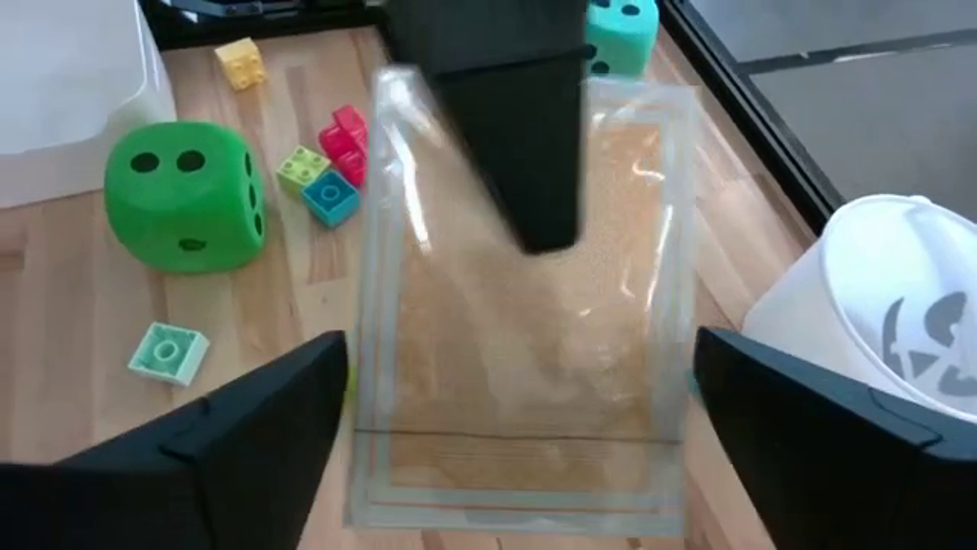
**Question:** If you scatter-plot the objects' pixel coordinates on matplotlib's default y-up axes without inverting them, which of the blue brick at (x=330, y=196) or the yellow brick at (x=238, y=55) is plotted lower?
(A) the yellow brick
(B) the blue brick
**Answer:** (A)

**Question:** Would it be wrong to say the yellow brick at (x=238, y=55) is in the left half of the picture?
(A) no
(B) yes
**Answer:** (A)

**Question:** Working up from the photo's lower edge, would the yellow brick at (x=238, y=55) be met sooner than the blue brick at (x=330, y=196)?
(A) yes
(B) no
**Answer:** (B)

